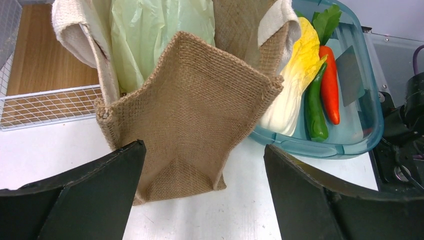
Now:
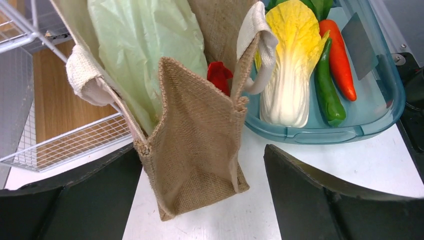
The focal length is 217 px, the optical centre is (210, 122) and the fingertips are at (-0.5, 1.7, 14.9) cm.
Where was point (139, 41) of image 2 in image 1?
[161, 3]
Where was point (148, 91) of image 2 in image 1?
[156, 58]
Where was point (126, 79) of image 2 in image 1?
[135, 41]
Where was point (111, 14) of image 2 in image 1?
out of view
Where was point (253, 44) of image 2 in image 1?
[280, 32]
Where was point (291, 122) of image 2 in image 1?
[279, 130]
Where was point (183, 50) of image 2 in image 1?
[199, 28]
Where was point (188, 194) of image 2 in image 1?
[164, 183]
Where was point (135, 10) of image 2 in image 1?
out of view
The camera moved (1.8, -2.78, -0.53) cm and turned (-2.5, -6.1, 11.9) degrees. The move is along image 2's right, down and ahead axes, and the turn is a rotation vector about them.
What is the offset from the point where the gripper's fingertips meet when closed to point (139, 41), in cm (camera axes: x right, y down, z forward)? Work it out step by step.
Match in image 1: (161, 3)
Lens distortion: small
With the camera's turn undone = (161, 3) rotated by (2.5, 6.1, -11.9) degrees = (160, 4)
Disparity in y = 4 - 41 = -37 px
Pixels from centre = 4 - 122 = -118 px
Depth = (focal length * move down - pixels from centre * move ahead) / disparity = (217 * (-2.78) - (-118) * (-0.53)) / (-37) = (-603.26 - 62.54) / (-37) = -665.8 / (-37) = 18.0 cm
Right of the camera = (x - centre x) * depth / focal length = (139 - 210) * 18.0 / 217 = -5.9 cm
Down from the camera = (y - centre y) * depth / focal length = (41 - 122) * 18.0 / 217 = -6.7 cm
From the fingertips = (right, down, depth) - fingertips = (-5.9, -6.7, 18.0) - (-0.5, 1.7, 14.9) = (-5.4, -8.4, 3.1) cm
Between the fingers? no
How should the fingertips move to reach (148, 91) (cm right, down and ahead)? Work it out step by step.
Match in image 1: (156, 58)
Lens distortion: small
With the camera's turn undone = (156, 58) rotated by (2.5, 6.1, -11.9) degrees = (167, 59)
Disparity in y = 59 - 91 = -32 px
Pixels from centre = 59 - 122 = -63 px
Depth = (focal length * move down - pixels from centre * move ahead) / disparity = (217 * (-2.78) - (-63) * (-0.53)) / (-32) = (-603.26 - 33.39) / (-32) = -636.65 / (-32) = 19.9 cm
Right of the camera = (x - centre x) * depth / focal length = (148 - 210) * 19.9 / 217 = -5.7 cm
Down from the camera = (y - centre y) * depth / focal length = (91 - 122) * 19.9 / 217 = -2.8 cm
From the fingertips = (right, down, depth) - fingertips = (-5.7, -2.8, 19.9) - (-0.5, 1.7, 14.9) = (-5.2, -4.5, 5.0) cm
Between the fingers? no
